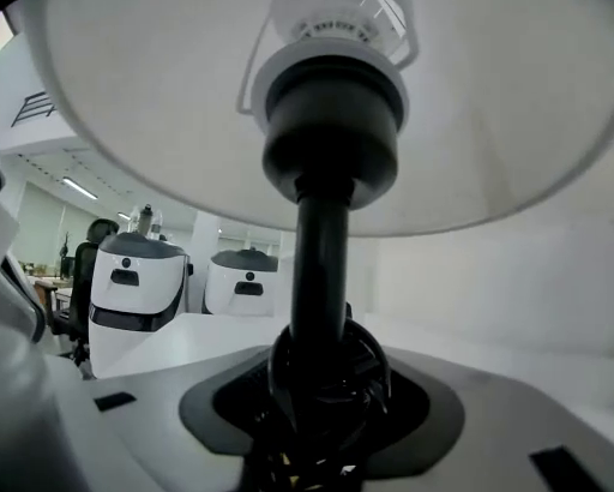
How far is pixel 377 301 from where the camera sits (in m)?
0.52

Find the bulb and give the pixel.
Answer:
(342, 5)

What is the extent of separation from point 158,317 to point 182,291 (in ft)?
1.02

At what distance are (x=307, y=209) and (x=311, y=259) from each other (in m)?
0.02

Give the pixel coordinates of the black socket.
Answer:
(329, 125)

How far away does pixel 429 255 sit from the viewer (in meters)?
0.38

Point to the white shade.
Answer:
(521, 115)

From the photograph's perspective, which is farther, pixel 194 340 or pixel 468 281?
pixel 194 340

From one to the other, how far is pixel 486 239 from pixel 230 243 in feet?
20.79

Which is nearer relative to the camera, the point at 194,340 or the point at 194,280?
the point at 194,340

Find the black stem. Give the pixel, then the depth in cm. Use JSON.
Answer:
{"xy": [321, 258], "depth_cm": 6.2}

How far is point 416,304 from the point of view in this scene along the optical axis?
0.39m

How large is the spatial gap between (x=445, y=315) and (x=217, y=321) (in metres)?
0.70

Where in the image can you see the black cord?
(342,371)

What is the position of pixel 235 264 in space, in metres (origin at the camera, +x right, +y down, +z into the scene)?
(-0.448, 0.112, 1.098)

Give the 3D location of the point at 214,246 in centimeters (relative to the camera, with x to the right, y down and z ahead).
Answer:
(-95.7, -0.4, 177.4)

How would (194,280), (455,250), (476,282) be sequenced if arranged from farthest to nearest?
(194,280) → (455,250) → (476,282)

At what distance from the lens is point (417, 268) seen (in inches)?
16.11

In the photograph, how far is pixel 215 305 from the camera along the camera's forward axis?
100.0cm

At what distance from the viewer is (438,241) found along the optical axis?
1.198 feet

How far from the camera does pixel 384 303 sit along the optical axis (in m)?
0.49

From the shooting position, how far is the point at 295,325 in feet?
0.22
